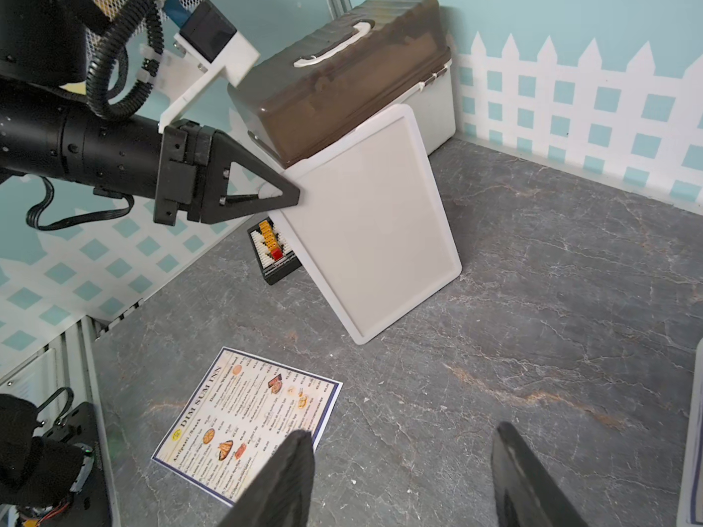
the menus at pixel x=254, y=400 offset from fingertips along pointing direction - 24.4 cm
left or right from the fingertips to the menus at pixel x=254, y=400 - Left
